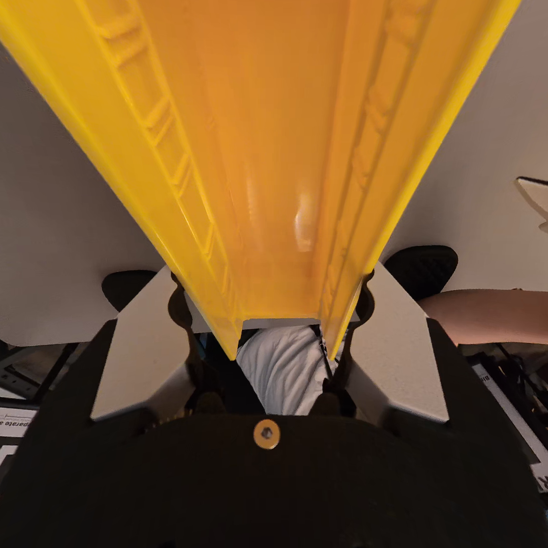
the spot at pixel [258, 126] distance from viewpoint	171 mm
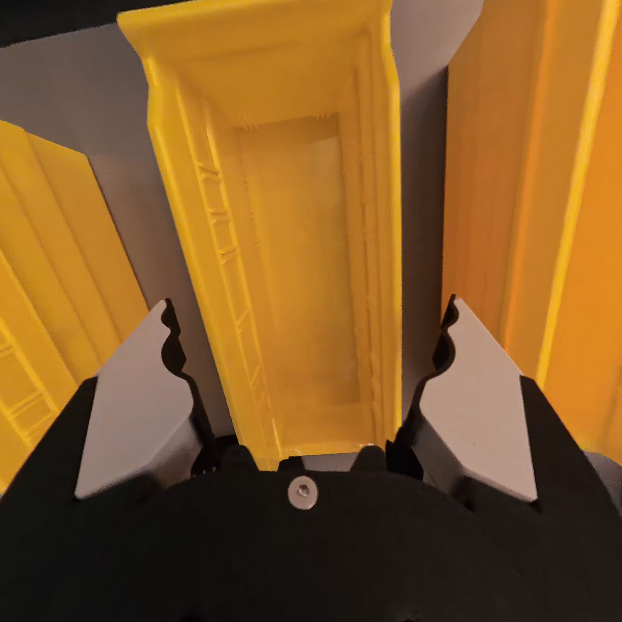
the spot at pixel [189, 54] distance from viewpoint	116 mm
